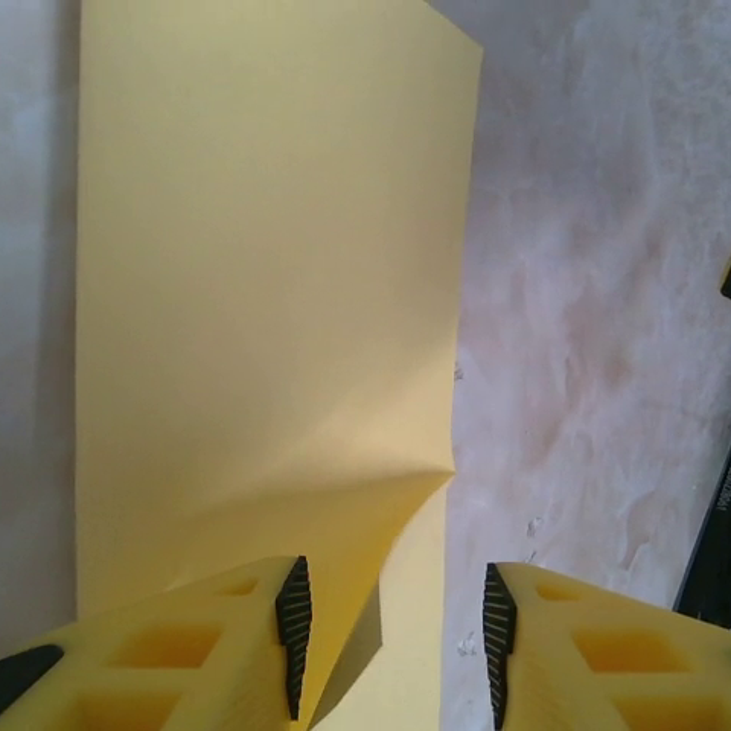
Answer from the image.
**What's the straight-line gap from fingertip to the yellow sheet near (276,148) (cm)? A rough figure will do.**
~9 cm

